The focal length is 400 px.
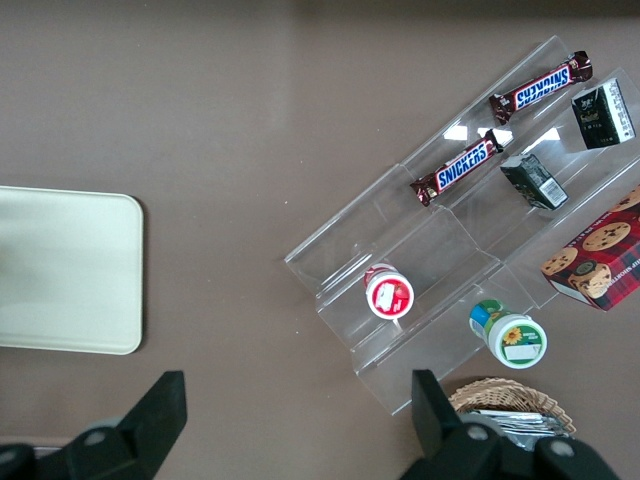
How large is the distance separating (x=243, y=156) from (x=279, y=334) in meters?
0.284

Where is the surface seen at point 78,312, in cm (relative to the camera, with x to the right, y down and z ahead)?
(-39.7, 12.1, 64.1)

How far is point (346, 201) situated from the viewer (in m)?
0.603

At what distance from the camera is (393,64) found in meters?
0.578

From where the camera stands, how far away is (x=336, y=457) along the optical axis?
0.653m

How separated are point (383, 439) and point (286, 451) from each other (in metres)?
0.161

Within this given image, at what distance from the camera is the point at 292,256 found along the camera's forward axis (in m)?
0.610

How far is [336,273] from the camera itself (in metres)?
0.611

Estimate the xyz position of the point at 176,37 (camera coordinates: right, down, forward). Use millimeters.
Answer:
(-219, -293, 585)

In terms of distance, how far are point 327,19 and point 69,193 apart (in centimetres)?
47.1

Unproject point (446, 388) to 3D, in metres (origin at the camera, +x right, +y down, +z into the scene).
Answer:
(0.191, 0.240, 0.631)

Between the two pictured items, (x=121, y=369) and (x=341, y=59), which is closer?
(x=341, y=59)

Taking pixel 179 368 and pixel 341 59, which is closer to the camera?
pixel 341 59

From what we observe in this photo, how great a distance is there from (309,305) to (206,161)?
0.895 feet

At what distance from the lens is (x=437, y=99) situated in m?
0.582

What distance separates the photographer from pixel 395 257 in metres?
0.605

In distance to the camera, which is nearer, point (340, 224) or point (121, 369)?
point (340, 224)

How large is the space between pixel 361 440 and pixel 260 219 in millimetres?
393

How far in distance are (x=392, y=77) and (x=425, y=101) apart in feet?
0.196

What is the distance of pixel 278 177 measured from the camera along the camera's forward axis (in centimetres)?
60.3

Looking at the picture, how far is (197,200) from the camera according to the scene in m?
0.613
